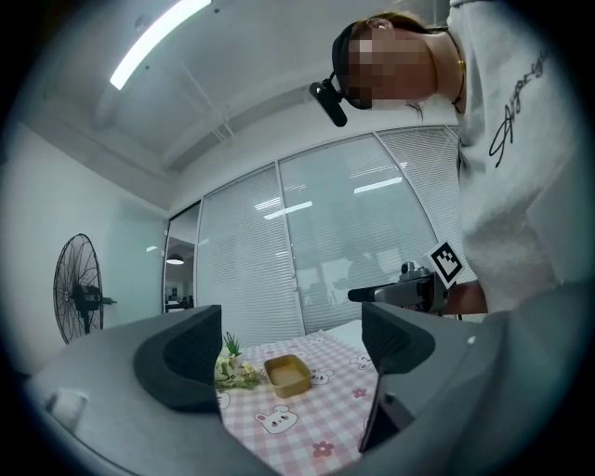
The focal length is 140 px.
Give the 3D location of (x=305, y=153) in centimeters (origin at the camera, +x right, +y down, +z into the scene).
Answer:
(7.8, -89.0, 133.9)

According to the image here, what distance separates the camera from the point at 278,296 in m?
1.004

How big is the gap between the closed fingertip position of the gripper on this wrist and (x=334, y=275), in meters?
0.885

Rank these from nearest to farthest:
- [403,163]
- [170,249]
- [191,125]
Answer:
[403,163], [191,125], [170,249]

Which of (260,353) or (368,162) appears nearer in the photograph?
(260,353)

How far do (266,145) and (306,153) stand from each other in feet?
1.969

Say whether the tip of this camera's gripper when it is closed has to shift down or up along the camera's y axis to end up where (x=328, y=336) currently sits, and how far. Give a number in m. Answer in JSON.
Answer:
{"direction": "down", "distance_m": 0.463}

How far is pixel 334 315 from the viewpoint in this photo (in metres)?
0.857

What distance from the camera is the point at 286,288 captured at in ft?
3.285

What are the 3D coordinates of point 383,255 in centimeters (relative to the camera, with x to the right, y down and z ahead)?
(59.1, 11.8, 87.5)

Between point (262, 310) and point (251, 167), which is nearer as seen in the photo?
point (262, 310)

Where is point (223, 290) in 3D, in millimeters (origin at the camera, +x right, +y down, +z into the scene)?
(-690, 487, 1163)

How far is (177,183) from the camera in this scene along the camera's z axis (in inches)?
82.40

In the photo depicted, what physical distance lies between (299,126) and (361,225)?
4.857 ft

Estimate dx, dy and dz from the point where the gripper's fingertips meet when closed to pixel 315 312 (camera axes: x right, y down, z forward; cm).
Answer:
(11.4, 46.5, 78.6)

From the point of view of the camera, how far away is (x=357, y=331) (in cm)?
61.4

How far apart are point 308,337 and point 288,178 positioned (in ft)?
4.288

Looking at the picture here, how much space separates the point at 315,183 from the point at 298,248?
603mm

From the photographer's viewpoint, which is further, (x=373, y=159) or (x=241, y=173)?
(x=241, y=173)

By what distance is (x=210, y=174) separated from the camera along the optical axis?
1.741 meters

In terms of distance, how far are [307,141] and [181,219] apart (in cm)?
218.4

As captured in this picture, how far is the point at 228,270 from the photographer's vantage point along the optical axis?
1.209 metres

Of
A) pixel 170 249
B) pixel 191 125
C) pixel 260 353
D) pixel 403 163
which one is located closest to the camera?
pixel 260 353

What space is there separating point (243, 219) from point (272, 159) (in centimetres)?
75.1

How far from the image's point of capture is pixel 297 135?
1.447 metres

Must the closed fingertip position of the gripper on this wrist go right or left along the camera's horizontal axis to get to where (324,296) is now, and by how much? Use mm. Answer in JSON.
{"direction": "right", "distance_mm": 178}

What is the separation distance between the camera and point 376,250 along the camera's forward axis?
2.940ft
